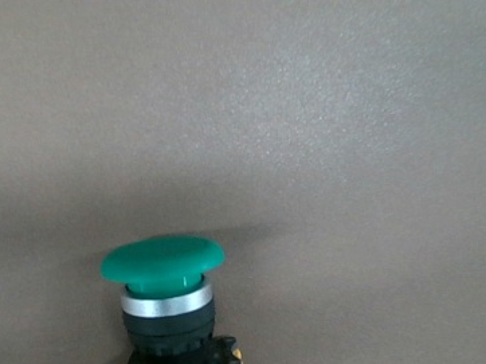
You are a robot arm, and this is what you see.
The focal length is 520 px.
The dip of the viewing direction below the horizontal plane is 84°.
